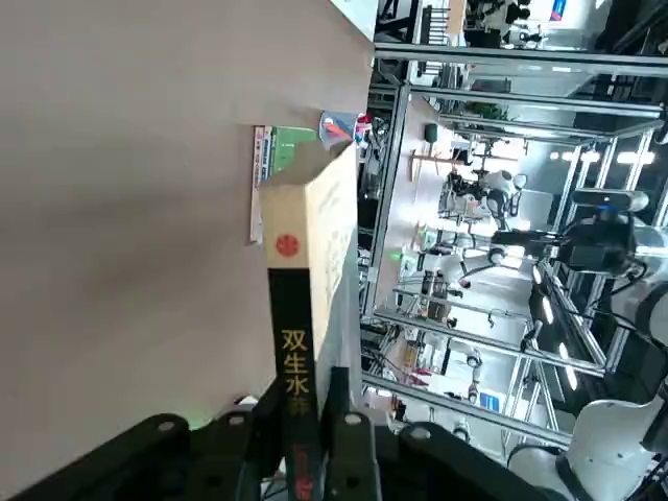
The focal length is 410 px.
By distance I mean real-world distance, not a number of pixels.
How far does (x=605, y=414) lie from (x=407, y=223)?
216.1cm

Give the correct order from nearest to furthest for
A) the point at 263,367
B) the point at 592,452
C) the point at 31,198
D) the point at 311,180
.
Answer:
the point at 311,180, the point at 31,198, the point at 592,452, the point at 263,367

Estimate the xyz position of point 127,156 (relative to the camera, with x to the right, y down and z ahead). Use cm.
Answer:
(-26.7, -12.9, 51.7)

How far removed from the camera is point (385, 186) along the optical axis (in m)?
2.060

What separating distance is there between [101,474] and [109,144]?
0.494 meters

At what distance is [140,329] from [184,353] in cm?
13.3

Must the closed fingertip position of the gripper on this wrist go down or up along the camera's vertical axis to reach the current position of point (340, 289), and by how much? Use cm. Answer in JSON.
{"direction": "up", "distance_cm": 3.8}

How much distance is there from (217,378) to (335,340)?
0.778m

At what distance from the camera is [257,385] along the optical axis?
1.030m

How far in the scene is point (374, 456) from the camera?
90 millimetres

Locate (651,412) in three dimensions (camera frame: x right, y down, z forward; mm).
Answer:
(407, 202, 518)

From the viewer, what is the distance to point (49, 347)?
1.543 feet

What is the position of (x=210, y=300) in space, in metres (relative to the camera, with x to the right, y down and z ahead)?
(-0.236, 0.082, 0.761)

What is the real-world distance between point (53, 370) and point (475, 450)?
54.4 cm

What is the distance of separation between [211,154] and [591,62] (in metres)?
1.061

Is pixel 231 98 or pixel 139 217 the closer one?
pixel 139 217

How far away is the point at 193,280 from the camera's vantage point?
2.300 ft

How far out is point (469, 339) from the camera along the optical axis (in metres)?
2.241

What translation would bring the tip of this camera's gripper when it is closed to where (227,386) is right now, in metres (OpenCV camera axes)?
(-0.231, 0.236, 0.730)

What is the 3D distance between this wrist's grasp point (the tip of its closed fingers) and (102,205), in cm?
45.7

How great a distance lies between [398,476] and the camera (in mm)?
101

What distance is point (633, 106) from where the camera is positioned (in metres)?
1.640

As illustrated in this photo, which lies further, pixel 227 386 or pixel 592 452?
pixel 227 386

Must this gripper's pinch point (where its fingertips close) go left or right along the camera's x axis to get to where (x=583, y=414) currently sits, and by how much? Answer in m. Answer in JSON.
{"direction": "right", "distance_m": 0.376}

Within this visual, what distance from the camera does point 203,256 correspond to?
709 mm

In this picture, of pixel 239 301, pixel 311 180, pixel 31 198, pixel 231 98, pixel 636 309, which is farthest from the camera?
pixel 239 301

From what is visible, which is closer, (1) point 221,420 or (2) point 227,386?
(1) point 221,420
